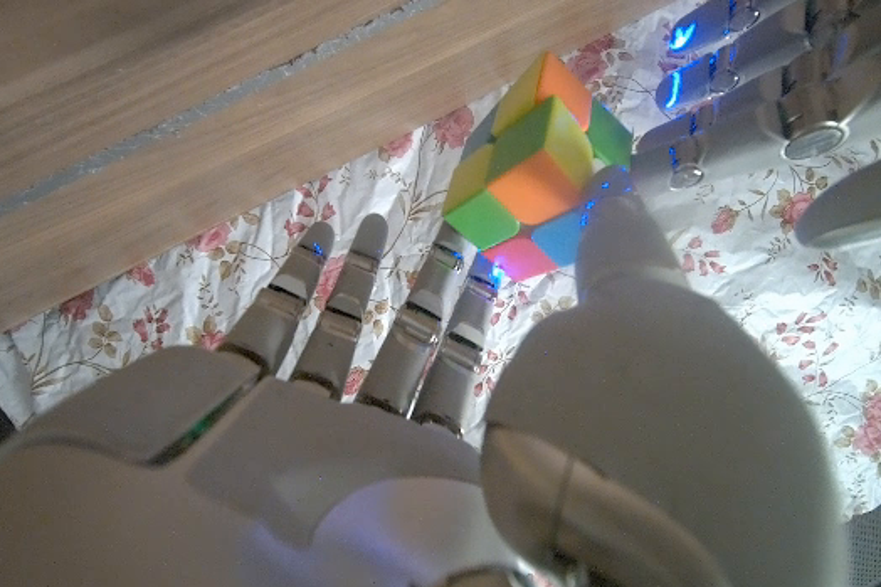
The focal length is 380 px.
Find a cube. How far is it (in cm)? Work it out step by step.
Location: (540, 167)
Opposite edges: (511, 127), (571, 206)
Apparent size = sqrt((571 - 511)^2 + (206 - 127)^2) = 99 px
Physical size: about 3.2 cm
Distance = focal length * physical size / apparent size = 380 * 3.2 / 99 = 12.3 cm
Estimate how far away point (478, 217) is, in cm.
13.7
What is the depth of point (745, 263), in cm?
53.4
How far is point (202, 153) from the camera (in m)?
0.317
